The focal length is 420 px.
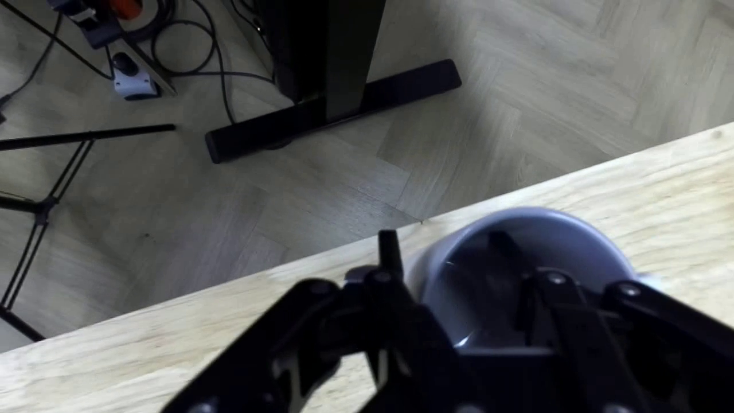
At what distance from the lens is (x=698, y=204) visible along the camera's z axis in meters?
0.299

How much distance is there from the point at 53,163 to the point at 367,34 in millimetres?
755

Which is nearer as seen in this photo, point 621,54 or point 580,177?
point 580,177

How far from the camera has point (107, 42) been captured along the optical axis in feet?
2.382

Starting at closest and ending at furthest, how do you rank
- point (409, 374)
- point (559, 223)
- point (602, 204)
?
point (409, 374) → point (559, 223) → point (602, 204)

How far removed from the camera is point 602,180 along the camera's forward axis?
29.2 cm

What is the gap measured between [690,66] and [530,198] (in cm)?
117.0

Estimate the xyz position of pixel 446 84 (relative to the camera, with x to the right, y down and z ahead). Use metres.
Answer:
(0.184, -0.294, 0.998)

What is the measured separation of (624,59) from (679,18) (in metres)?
0.208

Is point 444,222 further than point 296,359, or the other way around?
point 444,222

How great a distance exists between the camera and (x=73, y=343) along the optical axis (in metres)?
0.240

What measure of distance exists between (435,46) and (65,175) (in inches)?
35.11

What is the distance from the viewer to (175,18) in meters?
0.975

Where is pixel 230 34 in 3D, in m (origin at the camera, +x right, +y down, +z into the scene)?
(-0.326, -0.407, 0.985)

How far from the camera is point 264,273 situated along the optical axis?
0.258 meters

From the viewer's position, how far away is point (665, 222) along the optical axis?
294 millimetres

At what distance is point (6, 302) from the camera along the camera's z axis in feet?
2.854

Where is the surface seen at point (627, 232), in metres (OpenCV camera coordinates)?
(0.177, 0.016, 0.289)

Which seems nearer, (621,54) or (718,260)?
(718,260)

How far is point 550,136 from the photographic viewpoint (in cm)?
104.4

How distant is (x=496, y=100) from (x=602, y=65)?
308 mm

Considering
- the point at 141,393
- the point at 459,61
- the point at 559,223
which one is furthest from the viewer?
the point at 459,61

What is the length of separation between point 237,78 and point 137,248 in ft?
1.435
